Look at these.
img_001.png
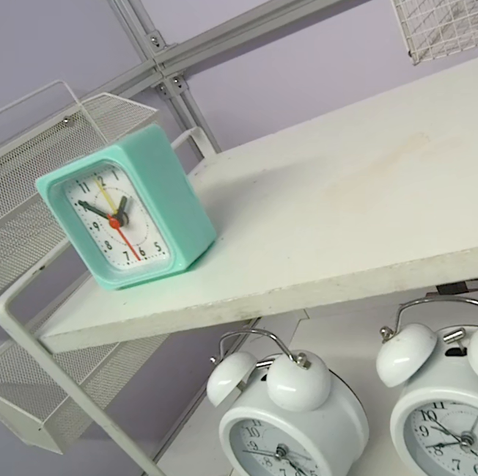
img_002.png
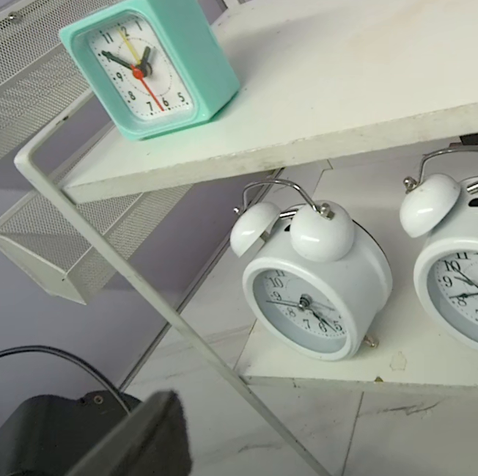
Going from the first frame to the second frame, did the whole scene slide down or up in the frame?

up

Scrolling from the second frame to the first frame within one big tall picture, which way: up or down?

up

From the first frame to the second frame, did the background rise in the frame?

yes

